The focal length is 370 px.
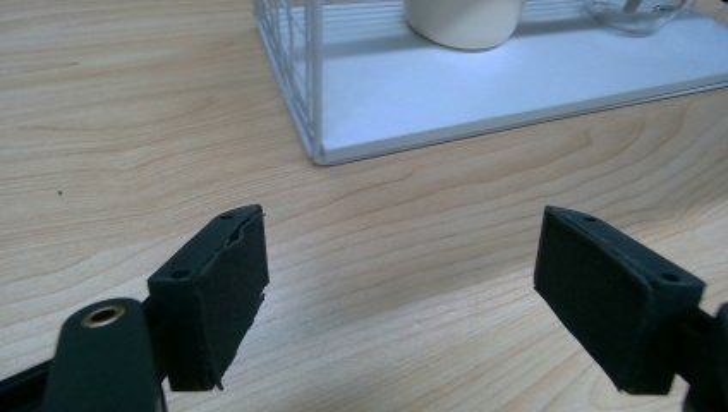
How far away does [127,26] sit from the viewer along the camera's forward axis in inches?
10.54

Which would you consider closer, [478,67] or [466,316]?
[466,316]

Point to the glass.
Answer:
(634, 14)

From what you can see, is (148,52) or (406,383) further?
(148,52)

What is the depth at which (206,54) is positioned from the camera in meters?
0.257

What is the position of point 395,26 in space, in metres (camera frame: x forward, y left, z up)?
(0.276, -0.023, 0.133)

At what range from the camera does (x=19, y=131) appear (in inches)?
7.81

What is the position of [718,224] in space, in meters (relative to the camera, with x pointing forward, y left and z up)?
(0.209, -0.200, -0.010)

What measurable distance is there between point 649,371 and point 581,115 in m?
0.237

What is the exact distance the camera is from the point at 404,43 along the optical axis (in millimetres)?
261

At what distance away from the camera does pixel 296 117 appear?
22.0 centimetres

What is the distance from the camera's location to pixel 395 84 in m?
0.233

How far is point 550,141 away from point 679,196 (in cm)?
7.9

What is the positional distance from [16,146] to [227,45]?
139 millimetres

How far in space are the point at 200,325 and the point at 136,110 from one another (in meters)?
0.200

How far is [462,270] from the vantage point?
175mm

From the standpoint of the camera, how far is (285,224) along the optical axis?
0.593 feet

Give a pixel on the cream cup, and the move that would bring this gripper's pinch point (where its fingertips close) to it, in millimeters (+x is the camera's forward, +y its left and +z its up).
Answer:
(464,21), offset (130, -56, 129)
